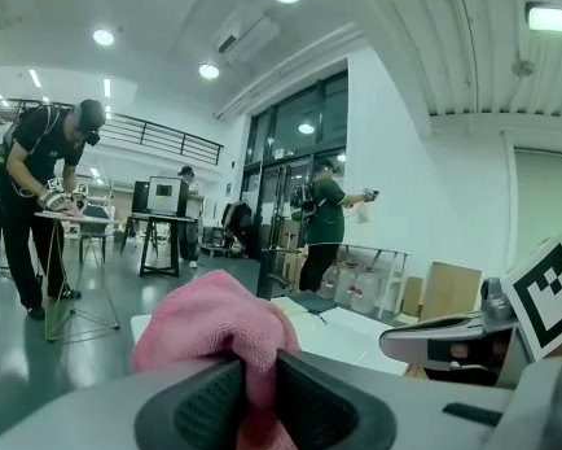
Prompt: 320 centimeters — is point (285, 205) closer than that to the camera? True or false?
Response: false

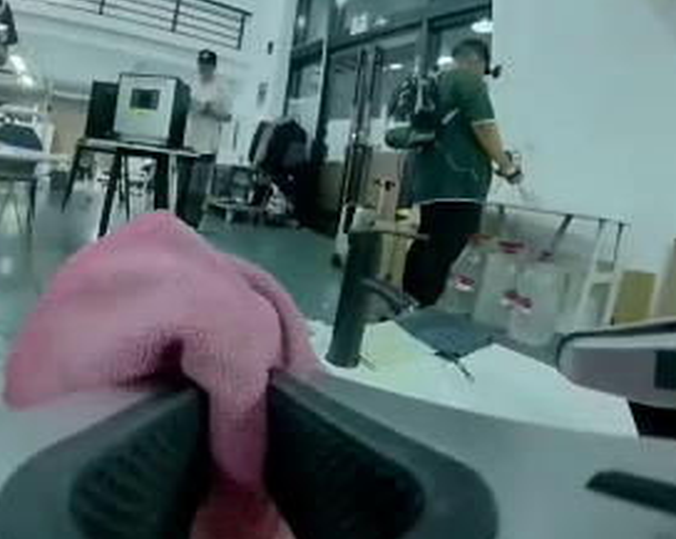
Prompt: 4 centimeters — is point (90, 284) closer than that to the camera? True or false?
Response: false

